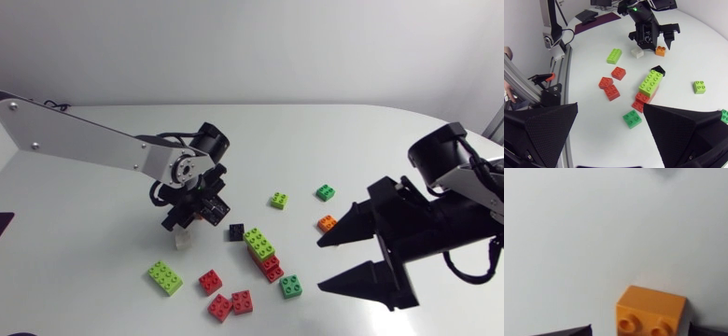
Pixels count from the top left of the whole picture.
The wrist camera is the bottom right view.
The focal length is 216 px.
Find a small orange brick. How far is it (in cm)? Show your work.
Location: (650, 321)
Endpoints: (615, 315), (677, 330)
Apparent size = √((677 - 615)² + (330 - 315)²) = 64 px
Real size ≈ 3.1 cm
Depth = focal length · real size / apparent size = 216 · 3.1 / 64 = 10.5 cm
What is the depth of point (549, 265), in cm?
13.2
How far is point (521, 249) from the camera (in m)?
0.137
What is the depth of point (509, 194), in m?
0.118
